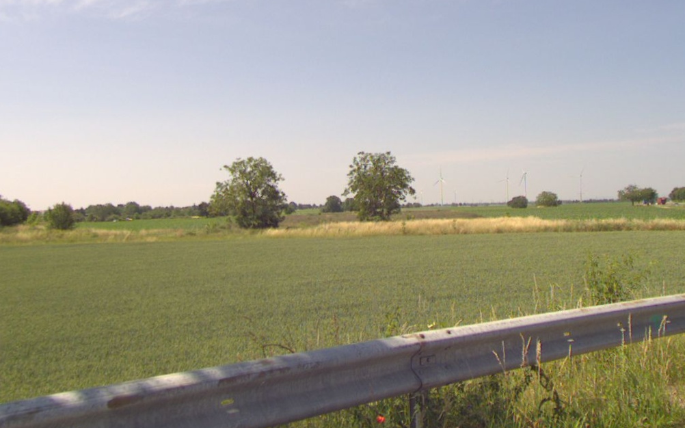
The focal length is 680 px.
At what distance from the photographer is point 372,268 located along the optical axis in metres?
39.4

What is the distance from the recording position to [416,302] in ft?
85.6

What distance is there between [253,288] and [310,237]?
36.0 m

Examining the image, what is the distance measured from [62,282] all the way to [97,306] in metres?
10.4

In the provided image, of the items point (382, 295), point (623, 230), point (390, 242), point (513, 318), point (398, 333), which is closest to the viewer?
point (398, 333)

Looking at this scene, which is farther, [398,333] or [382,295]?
[382,295]

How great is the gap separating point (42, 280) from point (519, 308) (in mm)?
26780

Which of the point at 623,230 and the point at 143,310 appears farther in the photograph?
the point at 623,230

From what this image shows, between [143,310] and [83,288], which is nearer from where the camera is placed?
[143,310]

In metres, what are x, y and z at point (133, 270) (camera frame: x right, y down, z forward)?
(-13.03, 3.37, 41.88)

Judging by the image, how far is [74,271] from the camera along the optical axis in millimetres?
42707

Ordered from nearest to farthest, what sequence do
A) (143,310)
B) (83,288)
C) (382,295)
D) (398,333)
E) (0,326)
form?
(398,333), (0,326), (143,310), (382,295), (83,288)

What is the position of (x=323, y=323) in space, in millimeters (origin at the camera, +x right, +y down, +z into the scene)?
(-642, 3456, 22214)

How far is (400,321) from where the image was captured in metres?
22.3

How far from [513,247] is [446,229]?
22726 mm

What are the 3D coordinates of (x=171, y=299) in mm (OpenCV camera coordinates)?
(-7279, 3513, 28667)

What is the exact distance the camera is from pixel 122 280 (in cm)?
3632

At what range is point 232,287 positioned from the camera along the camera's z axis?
32.0 metres

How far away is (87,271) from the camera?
42363 millimetres

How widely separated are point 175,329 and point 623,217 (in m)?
61.7

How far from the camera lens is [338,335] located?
65.4ft

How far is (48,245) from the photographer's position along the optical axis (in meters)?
67.7

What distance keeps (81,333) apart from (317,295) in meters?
10.3
